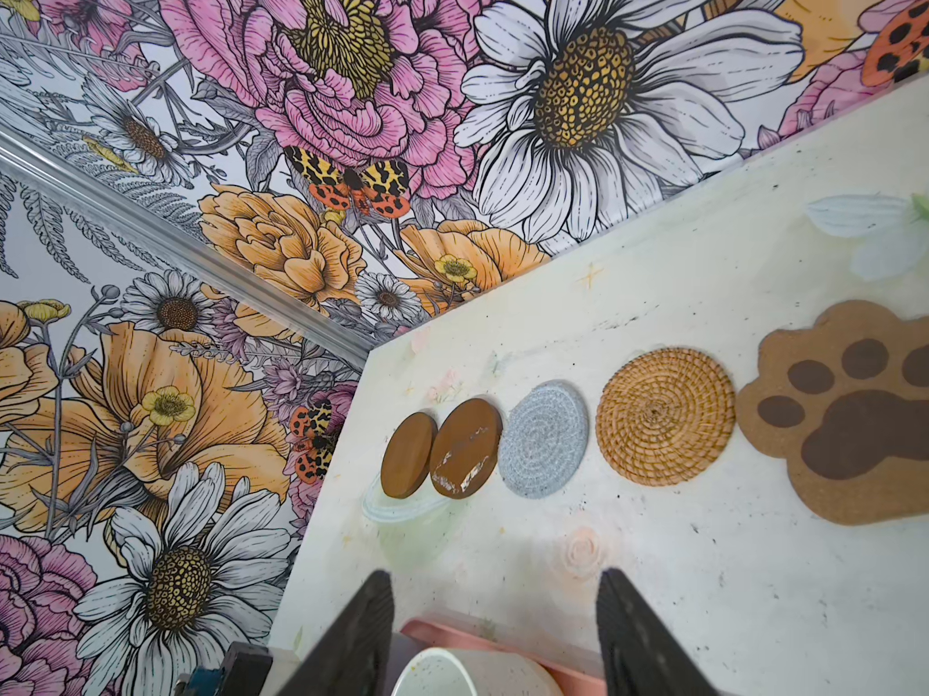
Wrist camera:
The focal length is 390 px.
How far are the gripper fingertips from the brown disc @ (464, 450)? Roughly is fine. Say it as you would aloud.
three hundred forty-seven millimetres
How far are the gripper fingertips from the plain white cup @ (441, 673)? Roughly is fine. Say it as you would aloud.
one hundred ninety-six millimetres
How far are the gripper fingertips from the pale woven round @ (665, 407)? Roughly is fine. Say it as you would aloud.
two hundred forty-nine millimetres
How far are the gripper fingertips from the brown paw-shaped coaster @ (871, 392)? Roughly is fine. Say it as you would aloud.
two hundred fifty-one millimetres
